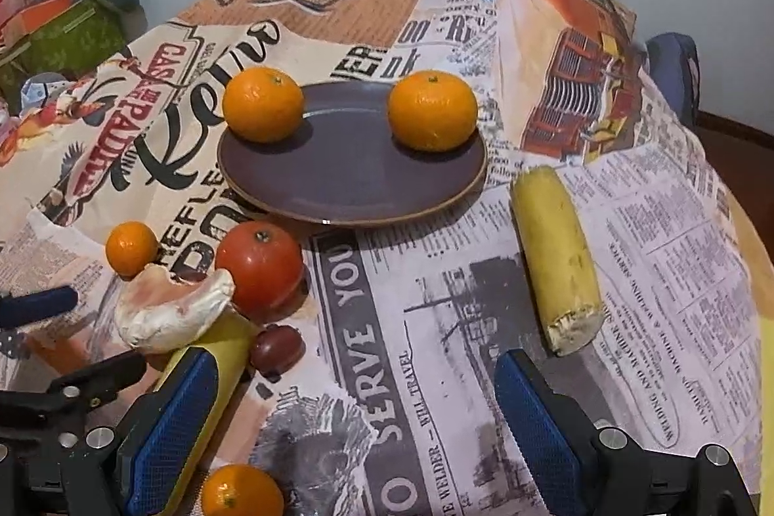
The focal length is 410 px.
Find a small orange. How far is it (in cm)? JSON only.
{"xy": [261, 99], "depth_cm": 27.1}
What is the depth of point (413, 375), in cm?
19.2
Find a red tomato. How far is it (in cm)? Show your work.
Location: (261, 258)
Edges: (228, 232), (287, 298)
Size in pixels = sqrt((287 - 228)^2 + (298 - 232)^2) = 89 px
True size ≈ 4.6 cm
Depth = focal length * true size / size in pixels = 410 * 4.6 / 89 = 21.2 cm
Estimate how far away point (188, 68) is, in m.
0.418
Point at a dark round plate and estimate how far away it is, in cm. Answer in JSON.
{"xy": [341, 170], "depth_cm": 28.7}
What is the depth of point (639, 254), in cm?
21.8
